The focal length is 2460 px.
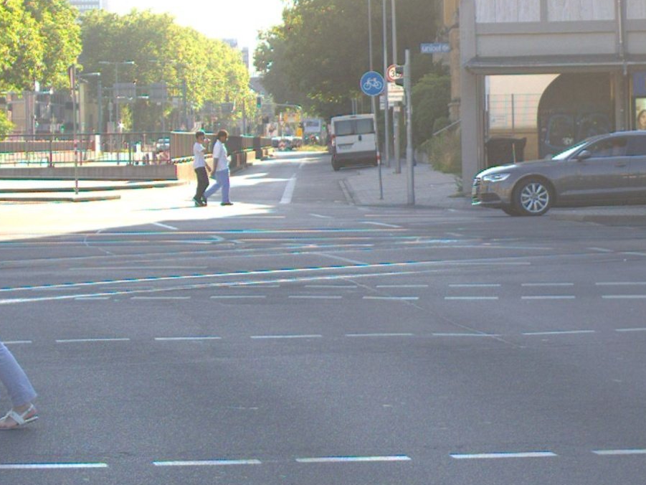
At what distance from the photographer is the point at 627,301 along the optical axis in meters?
21.4

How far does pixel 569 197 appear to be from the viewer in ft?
140

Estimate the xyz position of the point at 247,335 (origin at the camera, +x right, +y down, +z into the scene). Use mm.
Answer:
(-557, 682, 18174)

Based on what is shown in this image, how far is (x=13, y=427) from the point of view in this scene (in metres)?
12.4

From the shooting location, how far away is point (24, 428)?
12.4 meters

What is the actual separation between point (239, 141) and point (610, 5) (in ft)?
31.3

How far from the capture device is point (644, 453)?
38.3ft

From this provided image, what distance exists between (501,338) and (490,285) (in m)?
5.38

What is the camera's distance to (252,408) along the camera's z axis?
13365 millimetres

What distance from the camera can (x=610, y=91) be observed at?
62.4m

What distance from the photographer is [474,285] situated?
76.7ft

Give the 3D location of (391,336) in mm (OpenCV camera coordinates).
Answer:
(504, 686, 18011)

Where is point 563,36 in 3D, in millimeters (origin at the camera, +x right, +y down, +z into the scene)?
(5704, -4845, 58048)

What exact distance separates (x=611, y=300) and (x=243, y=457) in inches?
411

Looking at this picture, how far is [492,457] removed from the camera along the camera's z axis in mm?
11420
